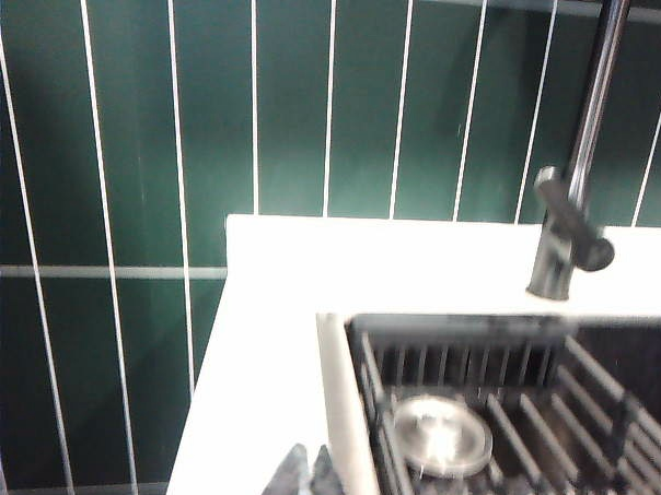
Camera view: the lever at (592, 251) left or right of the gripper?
Right.

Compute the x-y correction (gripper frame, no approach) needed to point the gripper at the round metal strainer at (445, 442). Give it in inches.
Right: 2.9 inches, down: 9.1 inches.

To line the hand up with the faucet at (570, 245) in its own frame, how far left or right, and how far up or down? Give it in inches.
Right: 7.9 inches, down: 5.1 inches.

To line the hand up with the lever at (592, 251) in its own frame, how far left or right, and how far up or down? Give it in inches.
Right: 8.7 inches, down: 5.3 inches.

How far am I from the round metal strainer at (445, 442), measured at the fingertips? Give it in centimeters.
Approx. 32.0 centimeters.

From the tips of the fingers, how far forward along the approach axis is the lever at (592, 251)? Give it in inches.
Approx. 13.5 inches.

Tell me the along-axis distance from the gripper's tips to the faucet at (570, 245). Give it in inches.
Approx. 13.7 inches.

